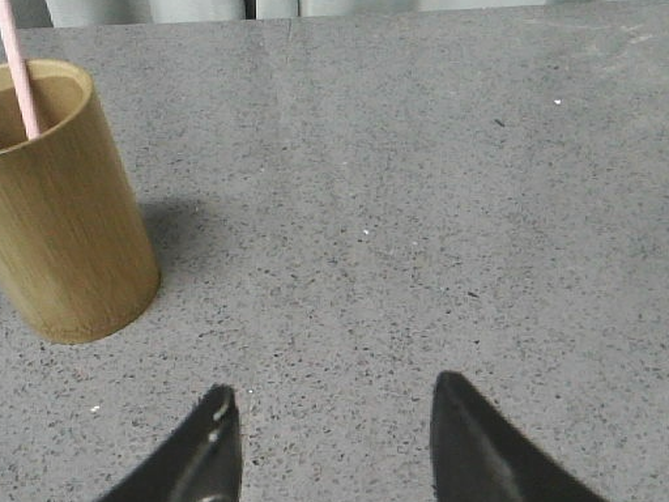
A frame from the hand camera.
Is it the case that the point at 621,12 lies farther from the camera than the point at 395,162? Yes or no? yes
I'm wondering how far the point at 30,454 is from the point at 481,211. Measure in centimetres. 29.1 cm or so.
What distance is there between the point at 600,400 and the point at 514,7, in centimetres? approx 42.5 cm
Depth-wise, which is further back, the point at 480,133 or the point at 30,454? The point at 480,133 sits farther back.
